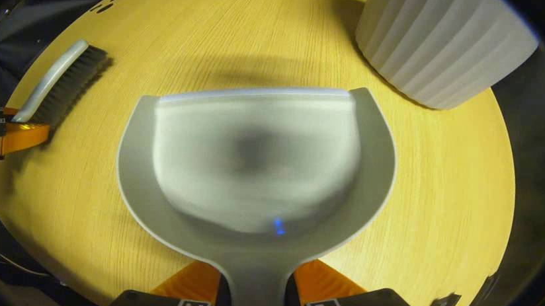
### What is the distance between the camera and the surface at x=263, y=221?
about 140 mm

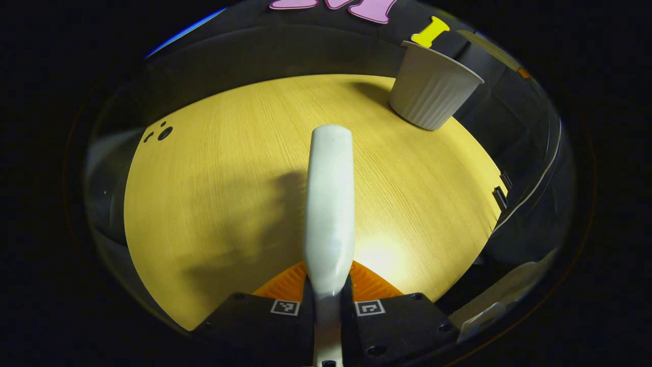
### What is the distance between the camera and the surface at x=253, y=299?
about 60 mm

